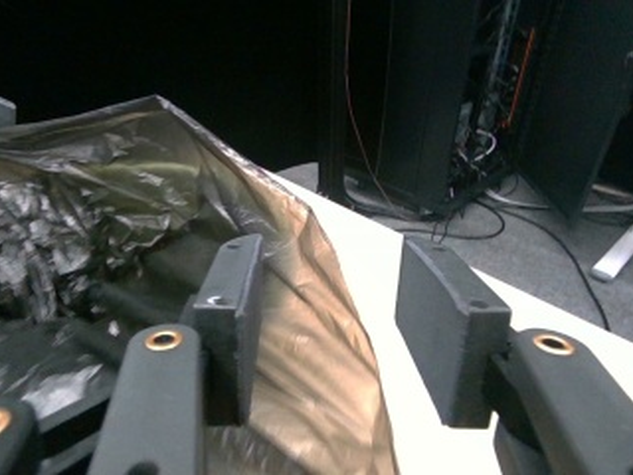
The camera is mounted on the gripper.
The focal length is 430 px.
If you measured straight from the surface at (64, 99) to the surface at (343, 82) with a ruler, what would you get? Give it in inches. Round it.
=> 36 inches
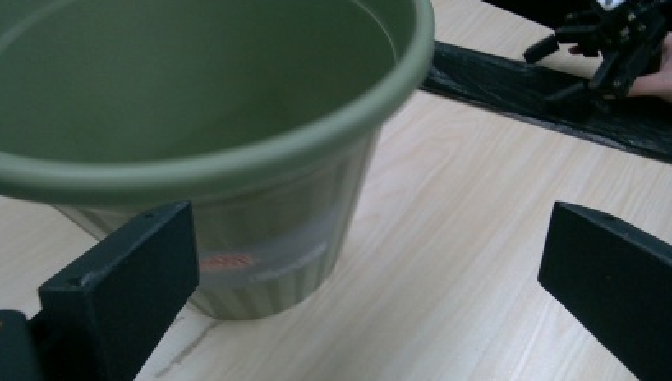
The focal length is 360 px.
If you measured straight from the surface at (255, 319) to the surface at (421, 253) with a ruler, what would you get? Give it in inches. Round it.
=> 6 inches
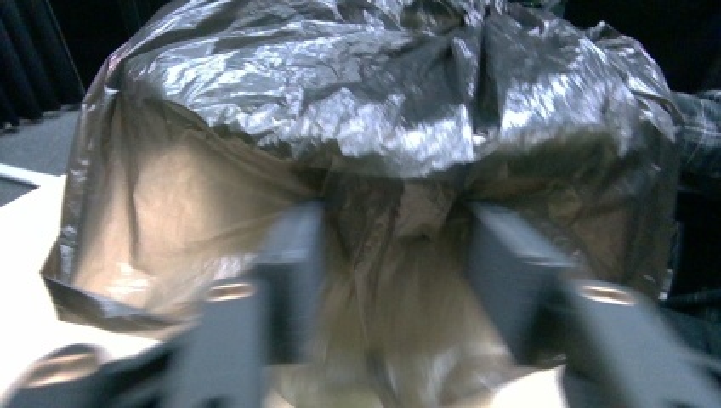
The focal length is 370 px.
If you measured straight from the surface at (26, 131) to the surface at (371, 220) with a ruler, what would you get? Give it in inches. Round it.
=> 103 inches
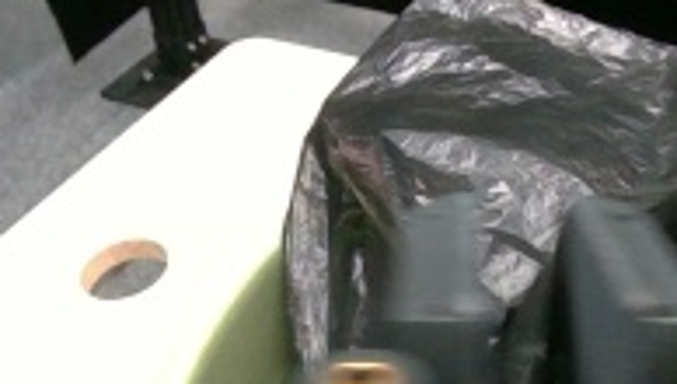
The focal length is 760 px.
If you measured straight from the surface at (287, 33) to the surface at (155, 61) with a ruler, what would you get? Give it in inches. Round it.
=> 13 inches
